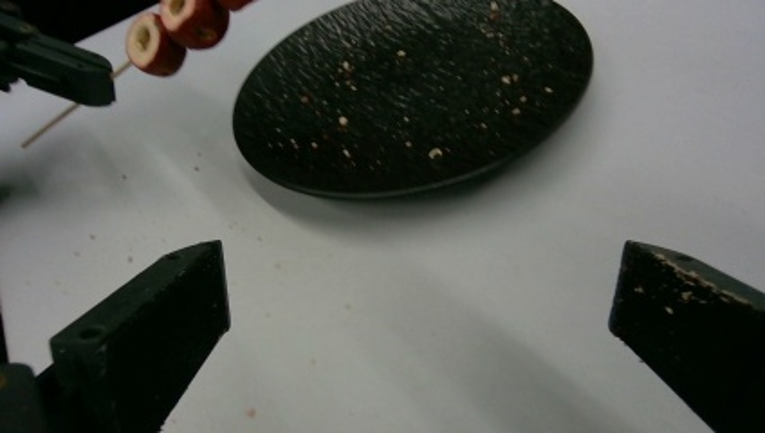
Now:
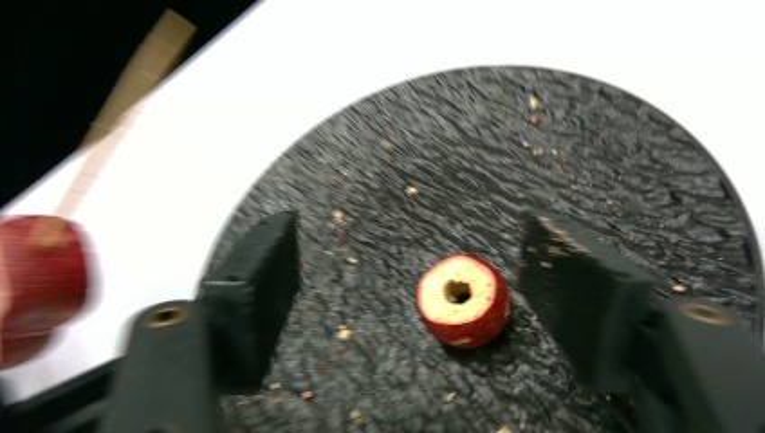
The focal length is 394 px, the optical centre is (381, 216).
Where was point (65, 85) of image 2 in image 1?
out of view
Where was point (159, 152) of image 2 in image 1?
hidden
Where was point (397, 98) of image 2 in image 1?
out of view
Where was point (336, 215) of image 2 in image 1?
[344, 64]
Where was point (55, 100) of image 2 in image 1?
out of view
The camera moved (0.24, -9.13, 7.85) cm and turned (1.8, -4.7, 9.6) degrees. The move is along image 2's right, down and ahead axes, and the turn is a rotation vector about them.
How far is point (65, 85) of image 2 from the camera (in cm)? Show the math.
Same point in image 1: out of view, so can't triangulate
Depth by eye ≈ 71.0 cm
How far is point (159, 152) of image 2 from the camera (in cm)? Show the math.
Same point in image 1: hidden, so can't triangulate
Depth by eye ≈ 34.4 cm
